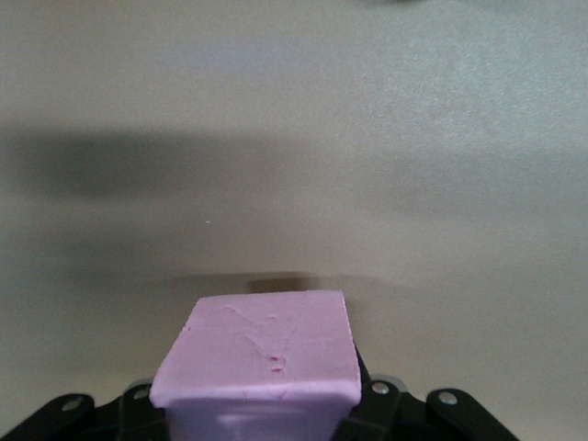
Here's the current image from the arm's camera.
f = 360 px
[request] Looking at this photo, what's the depth of the point at column 183, row 423 (centimeters)? Number only.
[reply] 10.3
[request] hey which is further back, the point at column 363, row 161 or the pink block at pixel column 262, row 354
[reply] point at column 363, row 161
[request] Where along the depth axis is the point at column 367, row 193, counting from the camera (centimeters)? Number only.
[reply] 17.2
[request] Camera-to-point at column 575, row 231 range (centimeters)? Number only.
[reply] 17.3
[request] Report the depth value at the point at column 572, row 306. Answer in centimeters. Number only.
[reply] 18.3
